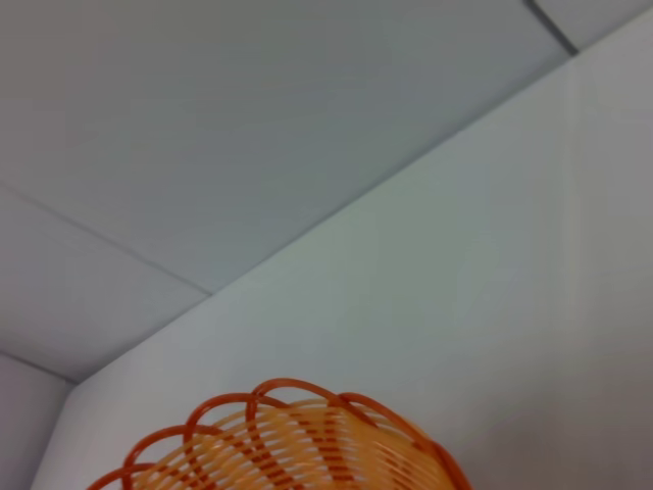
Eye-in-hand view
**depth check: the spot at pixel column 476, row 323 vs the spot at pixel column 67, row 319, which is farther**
The spot at pixel column 67, row 319 is more distant.

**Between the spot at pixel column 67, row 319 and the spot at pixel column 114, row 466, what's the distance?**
Best guess: 18 cm.

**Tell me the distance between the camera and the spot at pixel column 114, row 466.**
Looks like 59 cm.

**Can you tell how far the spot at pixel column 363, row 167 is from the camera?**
Estimated at 46 cm.

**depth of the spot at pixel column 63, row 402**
I'd estimate 85 cm.

